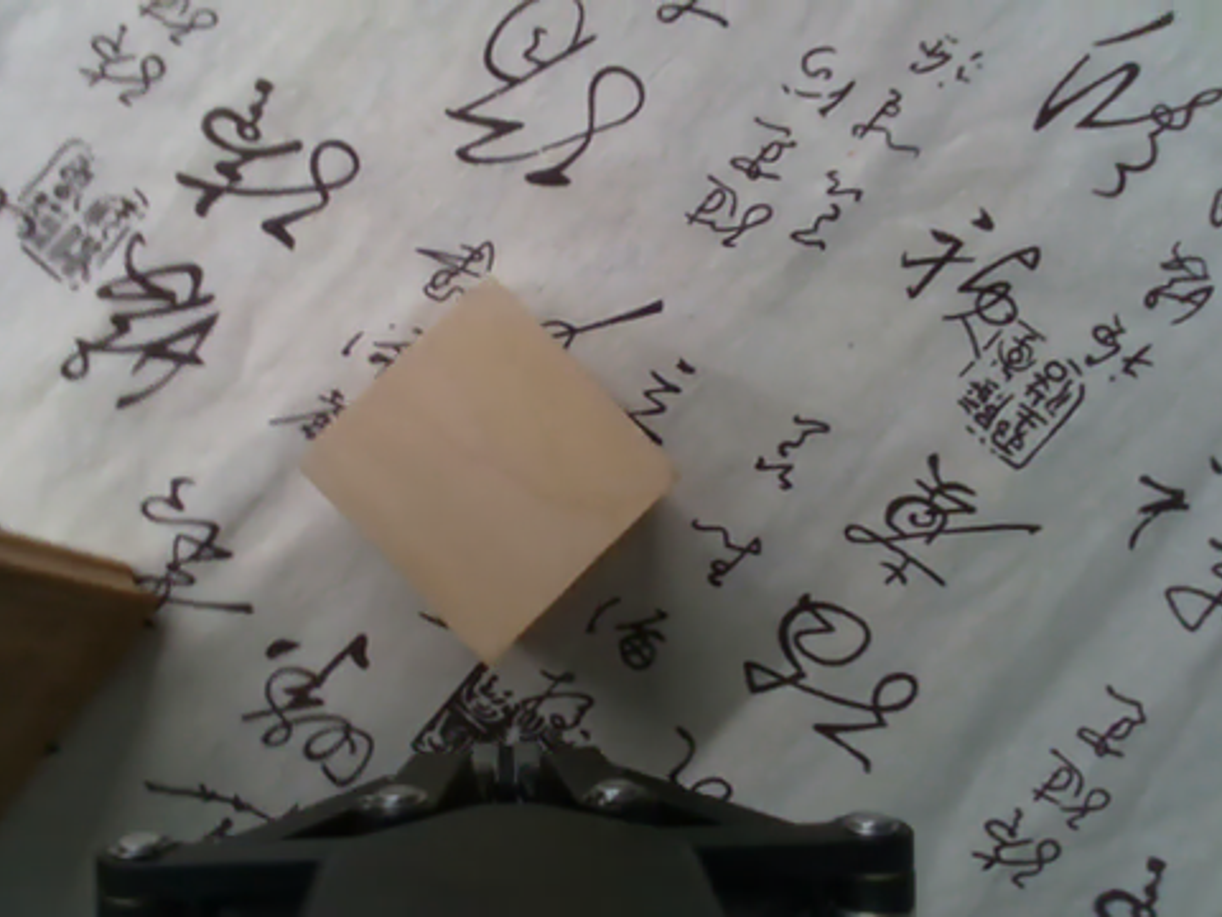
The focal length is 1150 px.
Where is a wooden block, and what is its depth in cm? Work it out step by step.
Location: (487, 472)
Edges: (389, 368), (585, 569)
Size in pixels = sqrt((585 - 389)^2 + (569 - 368)^2) = 281 px
Physical size ≈ 6.0 cm
Distance from the camera = focal length * physical size / size in pixels = 1150 * 6.0 / 281 = 24.6 cm
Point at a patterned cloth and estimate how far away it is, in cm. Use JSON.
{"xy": [1029, 230], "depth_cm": 30.9}
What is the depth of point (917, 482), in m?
0.31
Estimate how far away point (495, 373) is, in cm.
24.7
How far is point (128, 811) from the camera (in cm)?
30.3
